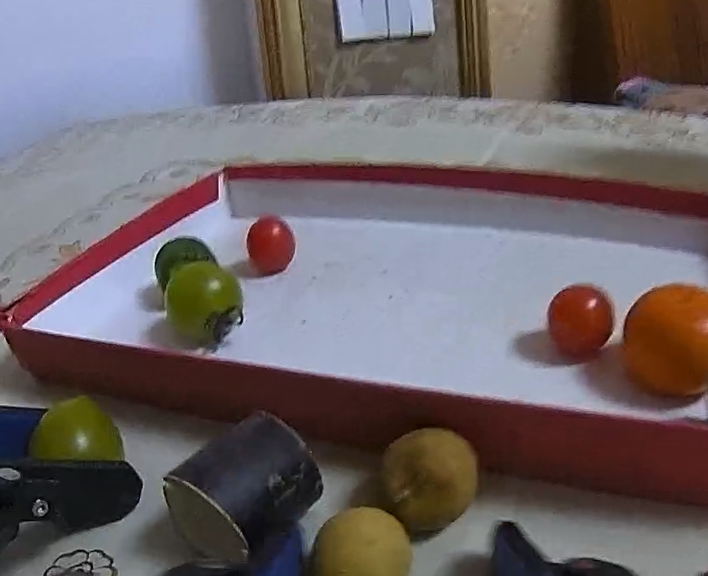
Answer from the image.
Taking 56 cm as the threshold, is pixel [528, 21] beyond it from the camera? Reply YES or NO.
YES
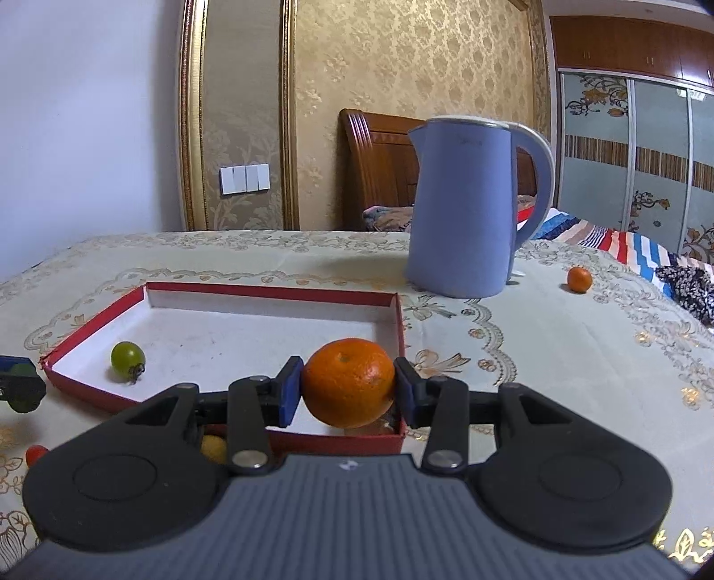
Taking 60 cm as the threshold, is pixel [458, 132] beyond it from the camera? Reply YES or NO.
NO
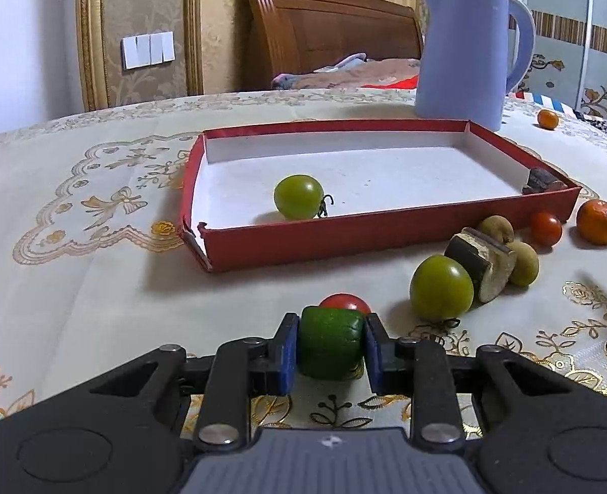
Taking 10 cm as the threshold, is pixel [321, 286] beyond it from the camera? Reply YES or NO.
YES
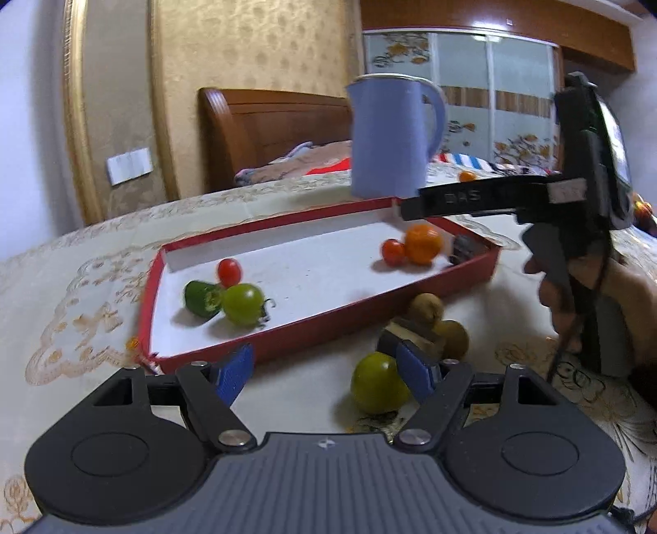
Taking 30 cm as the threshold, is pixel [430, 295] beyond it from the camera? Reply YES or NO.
NO
